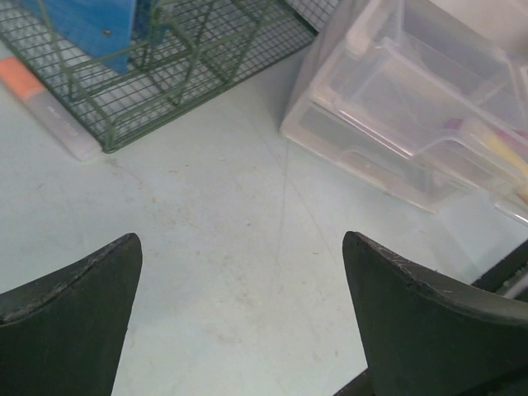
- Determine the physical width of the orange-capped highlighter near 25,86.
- 2.3cm
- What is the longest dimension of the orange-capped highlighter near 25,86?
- 11.9cm
